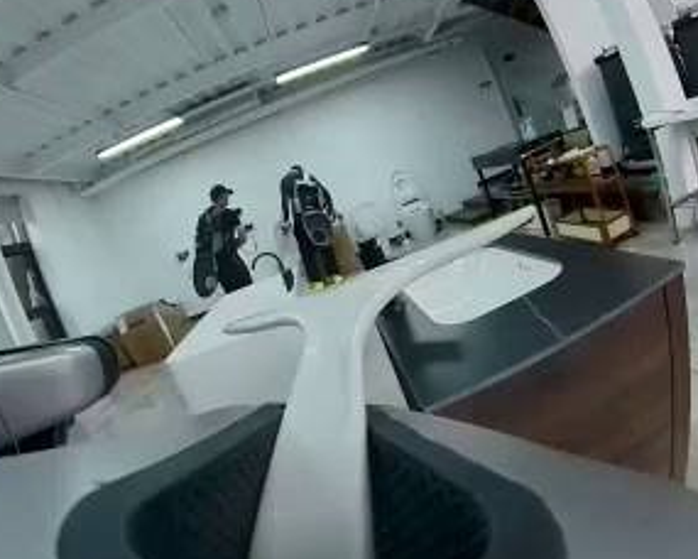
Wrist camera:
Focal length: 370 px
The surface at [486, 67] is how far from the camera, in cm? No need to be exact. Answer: 492 cm
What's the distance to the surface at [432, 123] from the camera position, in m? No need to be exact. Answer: 5.12 m
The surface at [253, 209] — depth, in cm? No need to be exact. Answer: 520 cm
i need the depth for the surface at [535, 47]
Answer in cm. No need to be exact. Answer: 469 cm
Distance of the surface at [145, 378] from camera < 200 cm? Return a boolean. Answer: false
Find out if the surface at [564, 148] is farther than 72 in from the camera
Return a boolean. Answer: true
